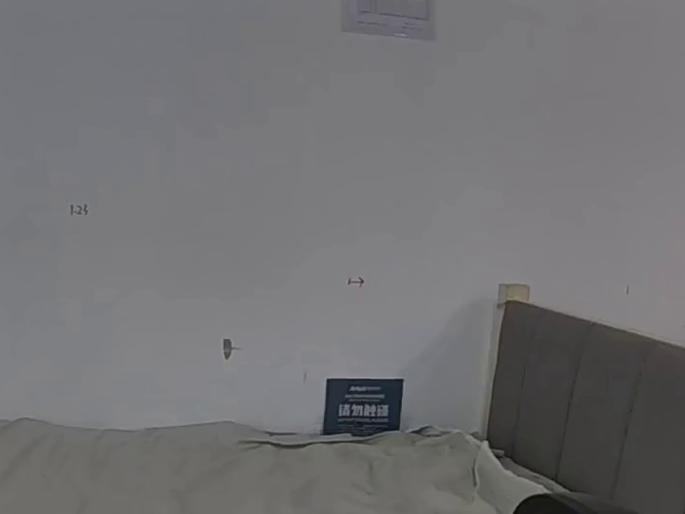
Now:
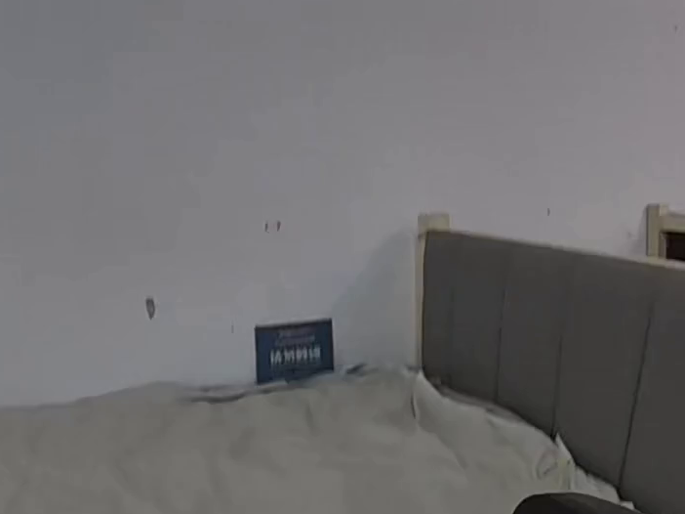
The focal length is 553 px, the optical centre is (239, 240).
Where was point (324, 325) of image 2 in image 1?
[395, 384]
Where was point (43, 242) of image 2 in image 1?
[129, 273]
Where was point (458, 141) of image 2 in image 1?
[543, 212]
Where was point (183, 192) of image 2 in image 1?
[271, 240]
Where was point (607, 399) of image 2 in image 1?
[664, 487]
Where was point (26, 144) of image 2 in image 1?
[122, 176]
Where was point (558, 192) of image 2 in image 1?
[637, 270]
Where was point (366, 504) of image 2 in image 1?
out of view
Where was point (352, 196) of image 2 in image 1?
[435, 260]
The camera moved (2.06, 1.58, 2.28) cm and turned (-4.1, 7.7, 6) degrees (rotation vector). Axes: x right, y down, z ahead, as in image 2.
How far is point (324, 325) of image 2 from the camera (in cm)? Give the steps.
Same point in image 1: (395, 384)
Lens distortion: too large to triangulate
Depth ≈ 122.8 cm
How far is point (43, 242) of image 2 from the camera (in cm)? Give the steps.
Same point in image 1: (129, 273)
Lens distortion: too large to triangulate
Depth ≈ 111.7 cm
